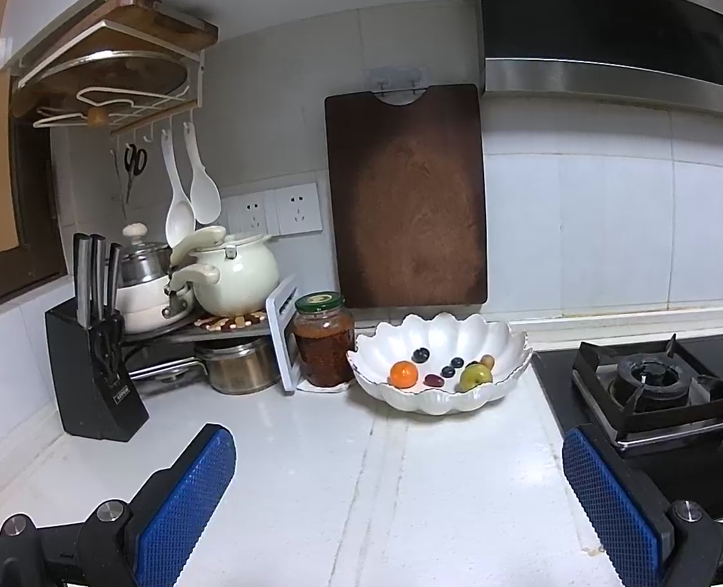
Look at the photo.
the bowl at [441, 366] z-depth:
67.2 centimetres
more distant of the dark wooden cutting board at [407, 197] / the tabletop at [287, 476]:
the dark wooden cutting board
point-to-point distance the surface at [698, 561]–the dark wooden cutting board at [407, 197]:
67.1 centimetres
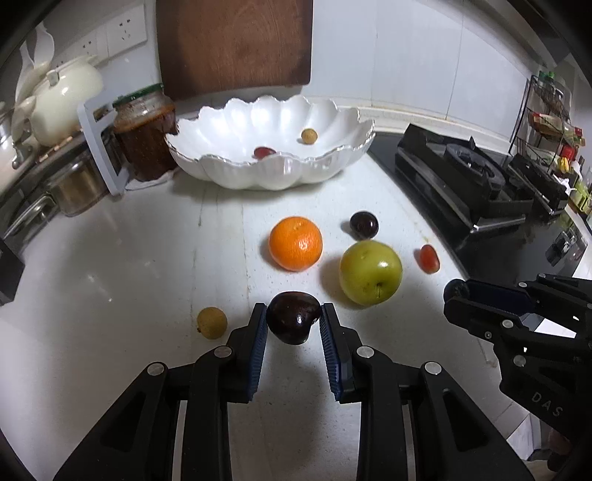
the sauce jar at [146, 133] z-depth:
23.7 centimetres
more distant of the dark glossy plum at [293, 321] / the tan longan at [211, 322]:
the tan longan
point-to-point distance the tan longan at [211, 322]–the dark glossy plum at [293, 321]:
6.9 centimetres
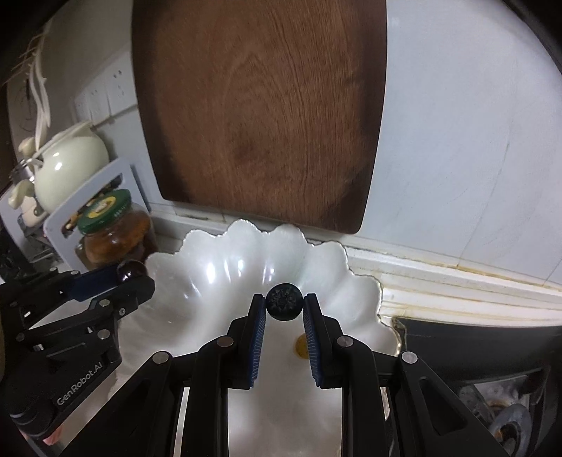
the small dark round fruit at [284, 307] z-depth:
11.7 centimetres
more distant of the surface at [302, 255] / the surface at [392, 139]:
the surface at [302, 255]
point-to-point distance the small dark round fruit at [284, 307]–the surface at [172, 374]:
7.1 centimetres
